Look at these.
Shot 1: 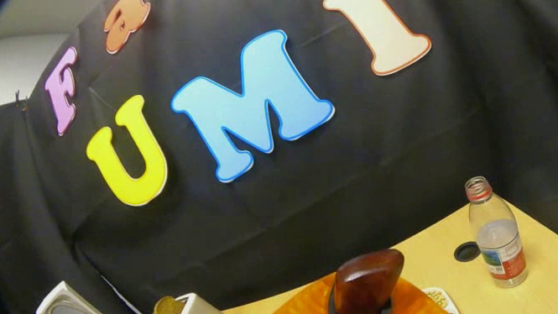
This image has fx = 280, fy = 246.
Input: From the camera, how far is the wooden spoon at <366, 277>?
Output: approximately 0.082 metres
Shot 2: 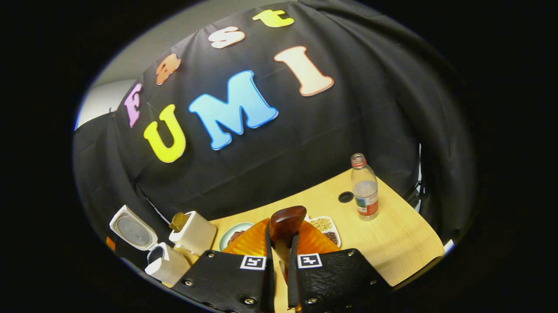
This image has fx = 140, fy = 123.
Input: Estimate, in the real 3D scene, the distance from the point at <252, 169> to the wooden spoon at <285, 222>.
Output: approximately 0.588 metres
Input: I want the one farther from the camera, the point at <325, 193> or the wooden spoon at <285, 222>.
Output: the point at <325, 193>
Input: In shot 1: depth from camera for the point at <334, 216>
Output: approximately 0.676 metres
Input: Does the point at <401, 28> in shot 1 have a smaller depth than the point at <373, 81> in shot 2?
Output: no
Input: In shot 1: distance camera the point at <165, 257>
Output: approximately 0.805 metres
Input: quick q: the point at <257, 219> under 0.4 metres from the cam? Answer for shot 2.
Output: no
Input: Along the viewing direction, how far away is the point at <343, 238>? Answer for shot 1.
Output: approximately 0.685 metres
